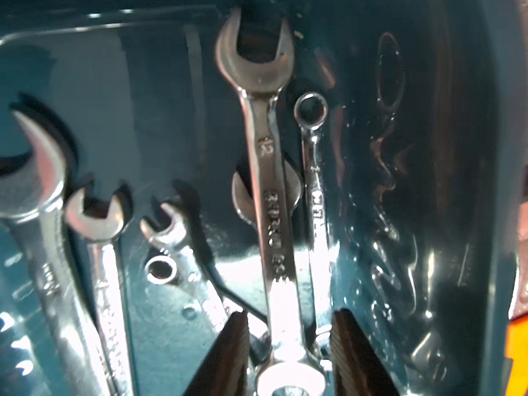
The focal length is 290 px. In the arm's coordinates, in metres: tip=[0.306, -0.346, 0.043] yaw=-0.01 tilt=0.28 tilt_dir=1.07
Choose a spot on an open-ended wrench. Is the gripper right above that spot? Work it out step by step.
Open-ended wrench: at (257, 81)
Spot straight below the gripper: (284, 289)
Offset right in the picture: about -0.009 m
Offset up in the picture: about 0.073 m
Picture right, in the arm's axes = (cos(yaw), sin(yaw)) = (cos(-0.01), sin(-0.01)) = (1.000, -0.010)
Picture up, in the arm's axes = (-sin(yaw), cos(yaw)) = (0.010, 1.000)
Move = offset right * picture right + offset up * picture up = -0.009 * (1.000, -0.010) + 0.073 * (0.010, 1.000) = (-0.008, 0.073) m
Goal = tip + move = (0.306, -0.346) + (-0.008, 0.073) = (0.298, -0.273) m
Length of the move = sqrt((-0.008)^2 + 0.073^2) = 0.073 m
Lined up (within 0.02 m)? 0.073 >= 0.02, so no
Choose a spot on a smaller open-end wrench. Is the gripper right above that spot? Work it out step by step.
Smaller open-end wrench: at (311, 123)
Spot straight below the gripper: (284, 289)
Offset right in the picture: about 0.010 m
Offset up in the picture: about 0.059 m
Picture right, in the arm's axes = (cos(yaw), sin(yaw)) = (cos(-0.01), sin(-0.01)) = (1.000, -0.010)
Picture up, in the arm's axes = (-sin(yaw), cos(yaw)) = (0.010, 1.000)
Move = offset right * picture right + offset up * picture up = 0.010 * (1.000, -0.010) + 0.059 * (0.010, 1.000) = (0.011, 0.059) m
Goal = tip + move = (0.306, -0.346) + (0.011, 0.059) = (0.317, -0.287) m
Length of the move = sqrt(0.011^2 + 0.059^2) = 0.060 m
Lined up (within 0.02 m)? 0.060 >= 0.02, so no
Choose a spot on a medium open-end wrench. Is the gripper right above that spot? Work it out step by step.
Medium open-end wrench: at (19, 198)
Spot straight below the gripper: (284, 289)
Offset right in the picture: about -0.089 m
Offset up in the picture: about 0.037 m
Picture right, in the arm's axes = (cos(yaw), sin(yaw)) = (cos(-0.01), sin(-0.01)) = (1.000, -0.010)
Picture up, in the arm's axes = (-sin(yaw), cos(yaw)) = (0.010, 1.000)
Move = offset right * picture right + offset up * picture up = -0.089 * (1.000, -0.010) + 0.037 * (0.010, 1.000) = (-0.089, 0.038) m
Goal = tip + move = (0.306, -0.346) + (-0.089, 0.038) = (0.217, -0.308) m
Length of the move = sqrt((-0.089)^2 + 0.038^2) = 0.097 m
Lined up (within 0.02 m)? 0.097 >= 0.02, so no
